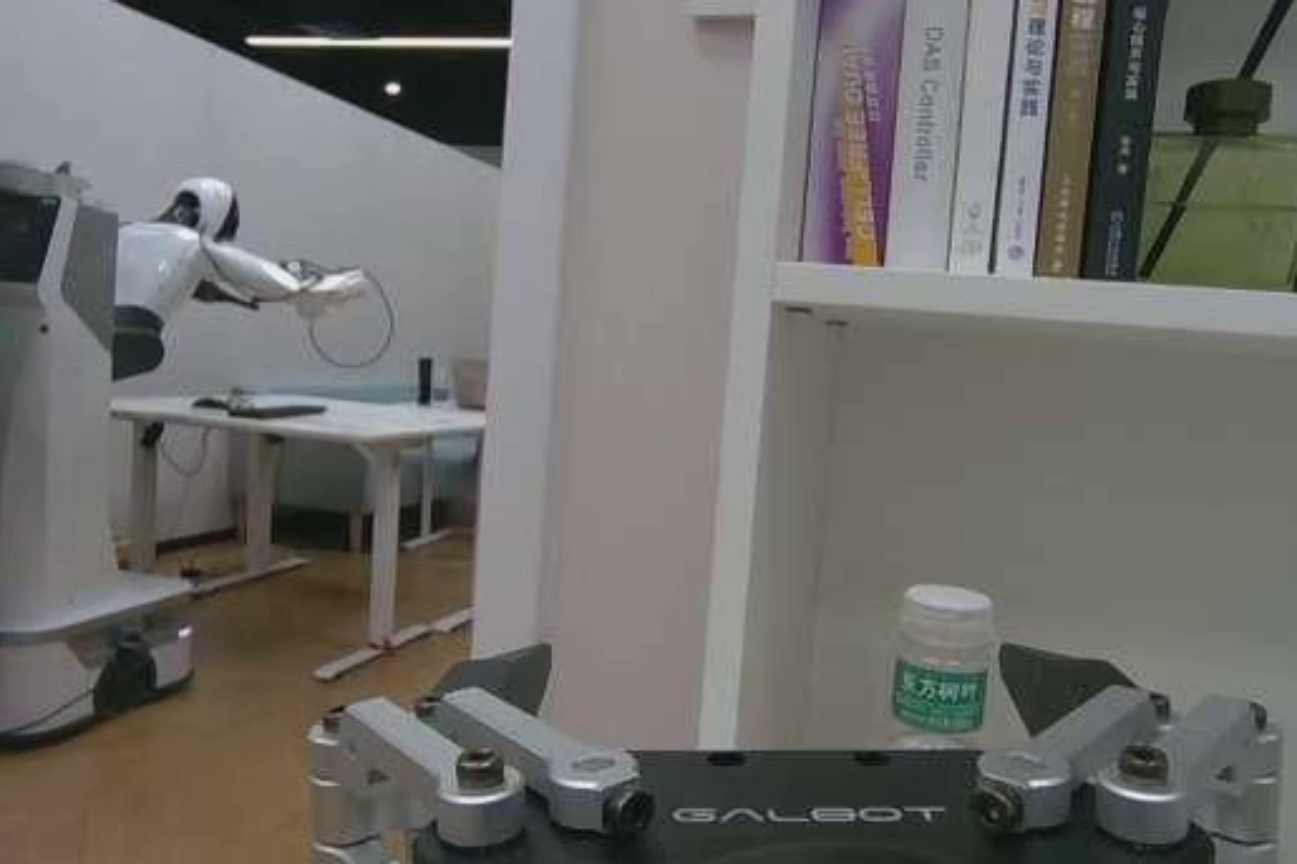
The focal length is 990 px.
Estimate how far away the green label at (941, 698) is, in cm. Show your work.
Real size: about 3.9 cm
Endpoints: (893, 693), (983, 704)
Apparent size = sqrt((983 - 893)^2 + (704 - 693)^2) = 91 px
Depth = focal length * real size / apparent size = 990 * 3.9 / 91 = 42.4 cm
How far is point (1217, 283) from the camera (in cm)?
51.1
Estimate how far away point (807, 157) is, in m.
0.493
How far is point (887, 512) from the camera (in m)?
0.680
